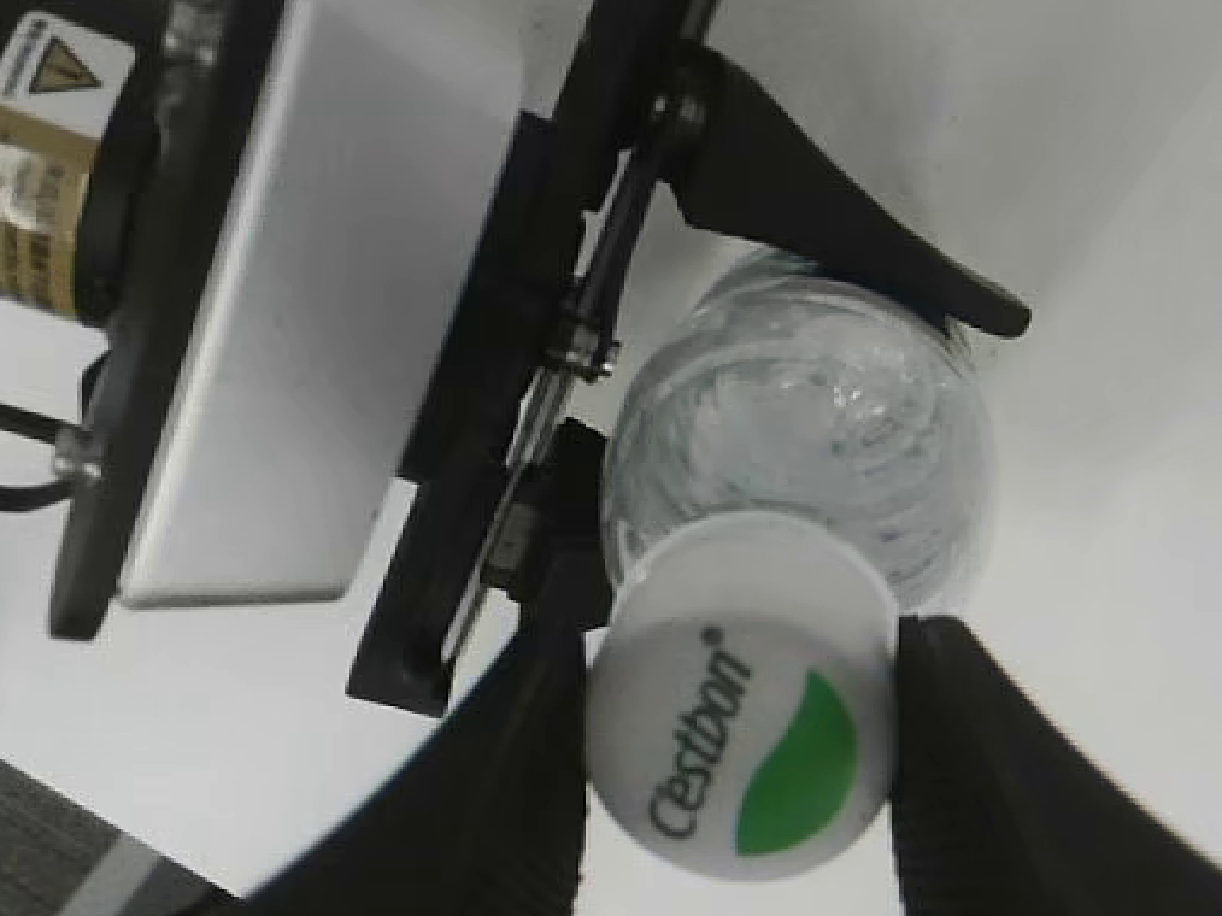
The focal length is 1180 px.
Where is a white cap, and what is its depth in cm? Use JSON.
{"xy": [743, 731], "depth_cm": 11.6}
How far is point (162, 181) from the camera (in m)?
0.118
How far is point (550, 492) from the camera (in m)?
0.208
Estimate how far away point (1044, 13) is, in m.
0.278
